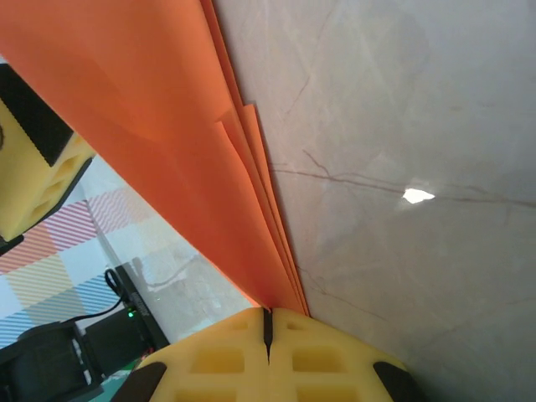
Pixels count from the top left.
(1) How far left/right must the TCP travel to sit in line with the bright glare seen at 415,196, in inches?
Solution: Best guess: 0.8 inches to the right.
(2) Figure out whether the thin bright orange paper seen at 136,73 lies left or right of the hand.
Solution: Left!
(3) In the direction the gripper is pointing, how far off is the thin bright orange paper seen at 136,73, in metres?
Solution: 0.014 metres ahead.
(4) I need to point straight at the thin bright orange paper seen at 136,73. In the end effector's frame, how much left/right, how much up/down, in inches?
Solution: Shift 1.2 inches to the left and 2.6 inches up.
